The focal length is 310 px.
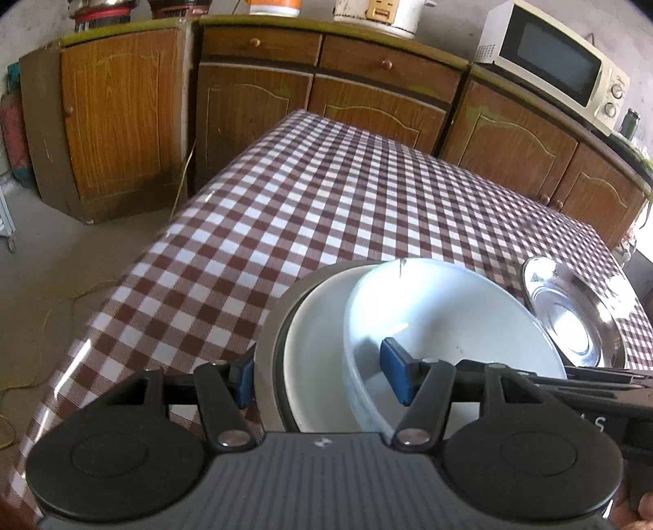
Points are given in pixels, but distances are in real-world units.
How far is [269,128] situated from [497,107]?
0.64 m

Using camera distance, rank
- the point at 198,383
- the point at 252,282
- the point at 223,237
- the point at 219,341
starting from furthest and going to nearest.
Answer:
the point at 223,237 → the point at 252,282 → the point at 219,341 → the point at 198,383

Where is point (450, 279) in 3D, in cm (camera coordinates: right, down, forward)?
(7.2, 0.2, 16.5)

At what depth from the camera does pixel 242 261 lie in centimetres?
26.4

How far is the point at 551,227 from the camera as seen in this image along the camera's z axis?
0.52 meters

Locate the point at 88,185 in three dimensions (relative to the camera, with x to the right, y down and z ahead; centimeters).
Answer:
(-79.1, -30.6, 75.1)

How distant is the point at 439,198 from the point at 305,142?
24.4 centimetres

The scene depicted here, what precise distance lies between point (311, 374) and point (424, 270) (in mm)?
89

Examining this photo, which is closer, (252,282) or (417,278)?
(417,278)

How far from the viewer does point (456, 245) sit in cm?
37.2

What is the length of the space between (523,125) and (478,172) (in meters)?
0.20

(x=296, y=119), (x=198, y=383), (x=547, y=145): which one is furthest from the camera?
(x=547, y=145)

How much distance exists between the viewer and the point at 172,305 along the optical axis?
0.703 ft

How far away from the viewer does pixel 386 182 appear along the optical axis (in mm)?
448

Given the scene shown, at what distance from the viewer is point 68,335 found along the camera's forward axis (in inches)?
22.80

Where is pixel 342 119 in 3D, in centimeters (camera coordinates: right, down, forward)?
(4.7, -43.2, 75.3)

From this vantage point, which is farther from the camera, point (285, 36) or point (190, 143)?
point (190, 143)

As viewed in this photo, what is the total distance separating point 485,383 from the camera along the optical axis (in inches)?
3.24

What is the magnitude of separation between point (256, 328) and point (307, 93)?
2.397ft

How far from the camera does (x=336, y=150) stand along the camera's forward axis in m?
0.49

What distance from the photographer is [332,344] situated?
0.12 meters

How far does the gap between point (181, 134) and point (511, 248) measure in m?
0.97

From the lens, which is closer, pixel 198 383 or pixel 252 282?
pixel 198 383
